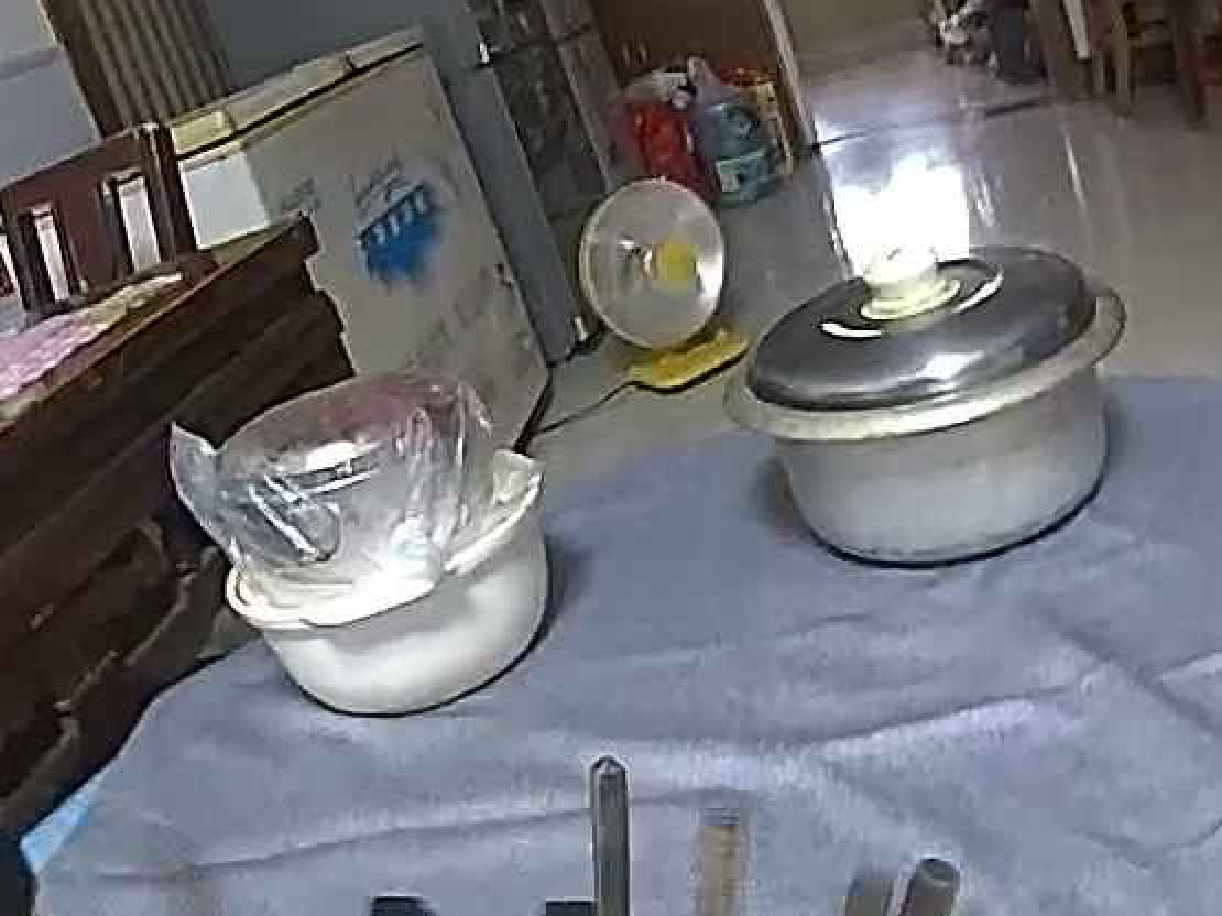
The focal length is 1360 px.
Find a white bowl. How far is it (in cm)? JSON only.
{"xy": [386, 663], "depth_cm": 69.9}
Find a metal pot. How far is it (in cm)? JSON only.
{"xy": [923, 406], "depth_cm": 61.3}
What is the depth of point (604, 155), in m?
3.82
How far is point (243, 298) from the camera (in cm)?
106.5
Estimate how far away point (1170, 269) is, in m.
2.51
